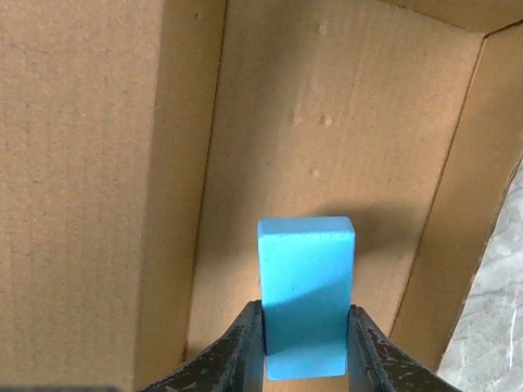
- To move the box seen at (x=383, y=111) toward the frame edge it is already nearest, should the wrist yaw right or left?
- Left.
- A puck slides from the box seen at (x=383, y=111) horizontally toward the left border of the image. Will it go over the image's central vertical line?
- Yes.
